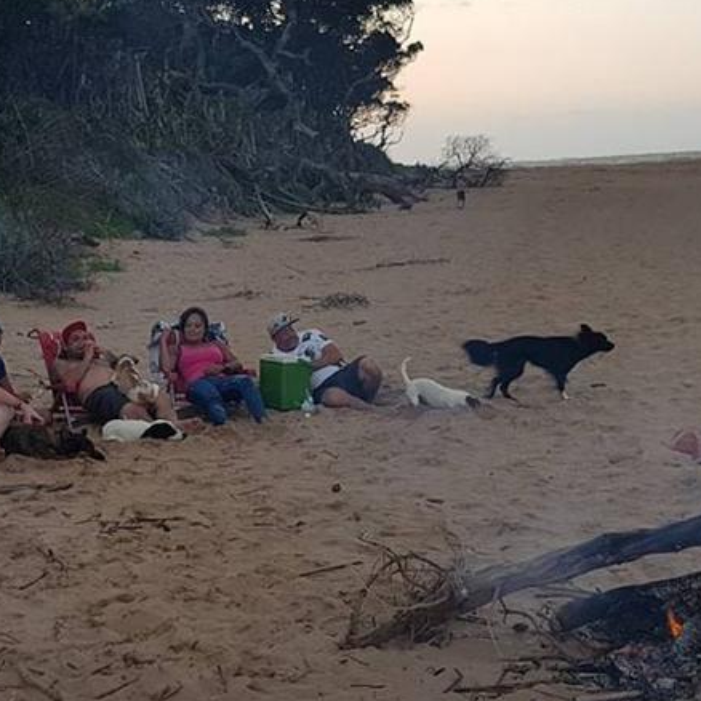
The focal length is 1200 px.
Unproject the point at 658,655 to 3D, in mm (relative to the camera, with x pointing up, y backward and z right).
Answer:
(-1085, -4318, 1097)

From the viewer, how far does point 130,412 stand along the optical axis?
26.4 feet

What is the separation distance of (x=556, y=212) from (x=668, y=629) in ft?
86.0

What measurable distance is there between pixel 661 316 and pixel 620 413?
4.84 m

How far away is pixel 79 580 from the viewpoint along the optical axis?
537 cm

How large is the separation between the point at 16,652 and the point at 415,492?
2.81 meters

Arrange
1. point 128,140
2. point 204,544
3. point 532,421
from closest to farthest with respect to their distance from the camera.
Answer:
point 204,544, point 532,421, point 128,140

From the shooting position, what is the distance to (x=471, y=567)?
5551 millimetres

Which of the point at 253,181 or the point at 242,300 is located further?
the point at 253,181

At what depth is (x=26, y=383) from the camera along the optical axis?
968cm

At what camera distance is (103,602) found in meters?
5.11

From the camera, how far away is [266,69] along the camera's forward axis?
115 feet

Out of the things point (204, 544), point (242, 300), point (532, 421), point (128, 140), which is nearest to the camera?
point (204, 544)

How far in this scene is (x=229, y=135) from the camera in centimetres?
2688

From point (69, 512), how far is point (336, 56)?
3363 centimetres

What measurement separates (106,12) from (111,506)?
23568 millimetres

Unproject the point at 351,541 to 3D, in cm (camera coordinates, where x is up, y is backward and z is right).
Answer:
(-94, -597, 0)

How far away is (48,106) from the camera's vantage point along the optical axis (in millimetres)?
22191

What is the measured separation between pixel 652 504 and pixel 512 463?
1120mm

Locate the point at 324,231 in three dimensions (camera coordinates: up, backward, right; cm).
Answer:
(240, -2414, -53)

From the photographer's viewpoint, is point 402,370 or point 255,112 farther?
point 255,112

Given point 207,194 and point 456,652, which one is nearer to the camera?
point 456,652

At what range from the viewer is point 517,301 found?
1425cm
